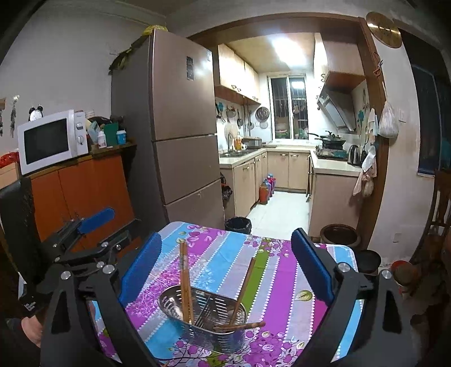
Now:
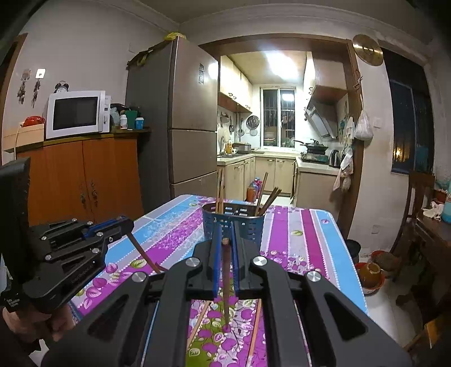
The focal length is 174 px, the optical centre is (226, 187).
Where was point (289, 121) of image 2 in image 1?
[301, 111]
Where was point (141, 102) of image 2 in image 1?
[125, 110]
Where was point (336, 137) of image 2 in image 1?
[355, 129]
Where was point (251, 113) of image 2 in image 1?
[259, 105]
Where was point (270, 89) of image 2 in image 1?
[278, 77]
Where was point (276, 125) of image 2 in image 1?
[287, 116]
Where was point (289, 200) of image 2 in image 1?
[305, 197]
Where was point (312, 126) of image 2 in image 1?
[326, 115]
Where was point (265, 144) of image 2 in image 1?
[277, 136]
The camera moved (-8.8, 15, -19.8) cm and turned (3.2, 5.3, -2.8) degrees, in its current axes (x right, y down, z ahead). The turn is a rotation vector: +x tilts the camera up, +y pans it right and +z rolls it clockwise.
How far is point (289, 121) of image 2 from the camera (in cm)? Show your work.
Match in image 1: (301, 111)
Lens distortion: too large to triangulate
Estimated depth ≈ 336.3 cm
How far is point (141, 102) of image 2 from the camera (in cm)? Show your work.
Match in image 1: (125, 110)
Lens distortion: too large to triangulate
Estimated depth ≈ 107.7 cm
